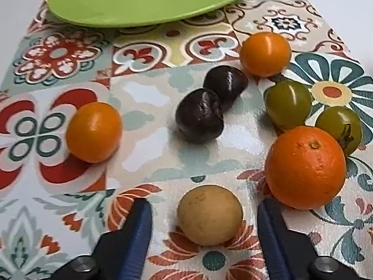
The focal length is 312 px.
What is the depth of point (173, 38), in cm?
24.4
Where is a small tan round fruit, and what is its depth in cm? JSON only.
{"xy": [210, 214], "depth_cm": 12.5}
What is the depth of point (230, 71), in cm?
18.4
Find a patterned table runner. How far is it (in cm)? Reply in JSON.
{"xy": [157, 66], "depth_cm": 21.9}
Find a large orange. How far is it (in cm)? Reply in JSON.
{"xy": [305, 166], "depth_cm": 12.8}
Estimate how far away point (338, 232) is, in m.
0.137
